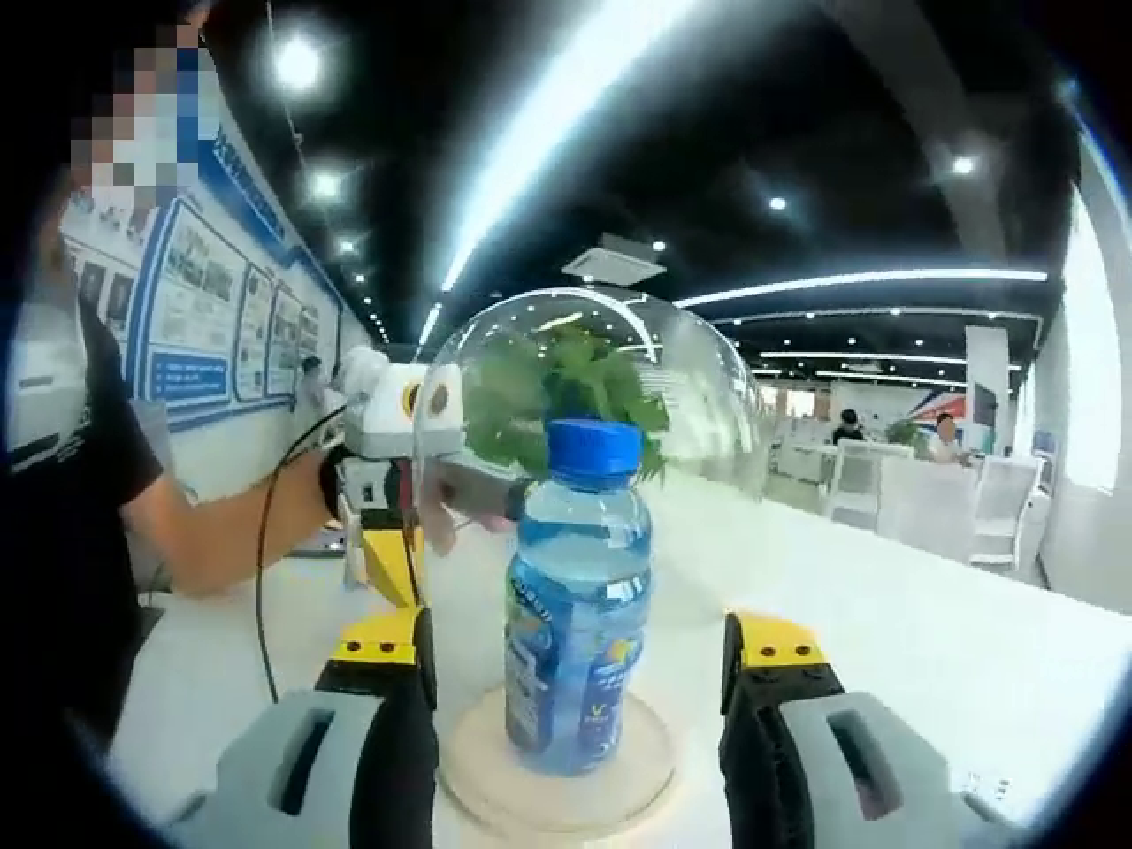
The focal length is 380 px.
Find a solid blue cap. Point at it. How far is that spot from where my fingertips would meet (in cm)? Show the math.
Where the fingertips would meet: at (612, 589), depth ≈ 12.8 cm
Solid blue cap: at (588, 446), depth ≈ 14.6 cm
Forward = object depth - fingertip depth = 14.6 - 12.8 = 1.8 cm
Right of the fingertips ≈ -0.9 cm
Down from the fingertips ≈ -5.1 cm
Straight-line distance = √(forward² + right² + down²) = √(1.8² + (-0.9)² + (-5.1)²) = 5.5 cm
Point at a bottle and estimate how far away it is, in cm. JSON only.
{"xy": [579, 575], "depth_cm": 14.1}
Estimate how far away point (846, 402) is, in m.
4.645
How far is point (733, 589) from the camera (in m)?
0.447
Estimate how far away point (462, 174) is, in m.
2.452
